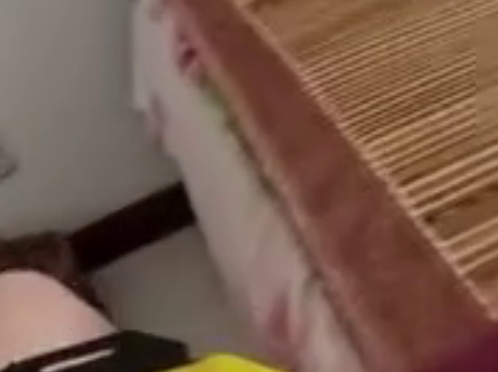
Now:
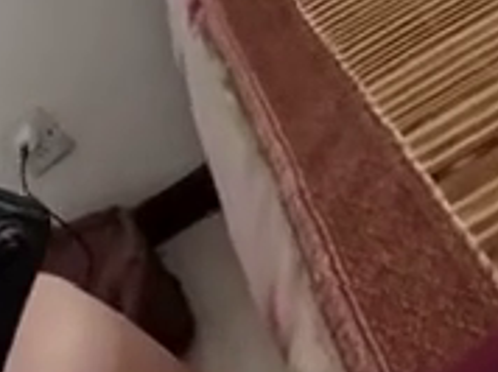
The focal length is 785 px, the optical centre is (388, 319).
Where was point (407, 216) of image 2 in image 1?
[403, 248]
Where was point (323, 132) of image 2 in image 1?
[325, 176]
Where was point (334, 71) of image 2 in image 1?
[332, 127]
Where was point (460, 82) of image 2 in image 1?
[442, 152]
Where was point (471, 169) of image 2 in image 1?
[454, 220]
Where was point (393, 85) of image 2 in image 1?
[383, 148]
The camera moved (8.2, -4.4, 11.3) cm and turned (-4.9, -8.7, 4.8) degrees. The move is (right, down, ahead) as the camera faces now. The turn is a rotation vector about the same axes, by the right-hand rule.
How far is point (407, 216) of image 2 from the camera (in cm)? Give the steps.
In image 1: (403, 248)
Lens distortion: small
Corrected for the turn = (403, 248) rotated by (4.9, 8.7, -4.8) degrees = (515, 172)
Parallax in x = 515 − 407 = 108 px
Pixels from centre = 515 − 388 = 127 px
Depth = (focal length × move right − pixels from centre × move ahead) ÷ parallax = (785 × 8.2 − 127 × 11.3) ÷ 108 = (6437 − 1435.1) ÷ 108 = 5001.9 ÷ 108 = 46.3 cm
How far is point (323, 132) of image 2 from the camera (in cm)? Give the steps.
In image 1: (325, 176)
Lens distortion: small
Corrected for the turn = (325, 176) rotated by (4.9, 8.7, -4.8) degrees = (429, 107)
Parallax in x = 429 − 323 = 106 px
Pixels from centre = 429 − 388 = 41 px
Depth = (focal length × move right − pixels from centre × move ahead) ÷ parallax = (785 × 8.2 − 41 × 11.3) ÷ 106 = (6437 − 463.3) ÷ 106 = 5973.7 ÷ 106 = 56.4 cm
